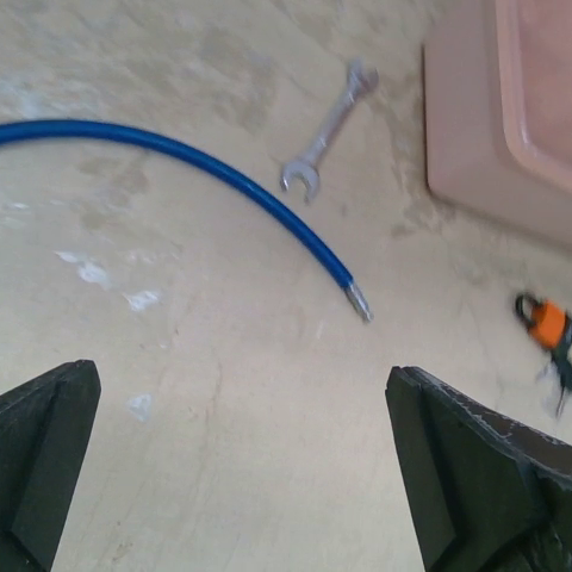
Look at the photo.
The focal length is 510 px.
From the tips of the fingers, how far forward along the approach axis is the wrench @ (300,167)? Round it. 28 cm.
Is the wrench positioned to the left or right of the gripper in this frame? Right.
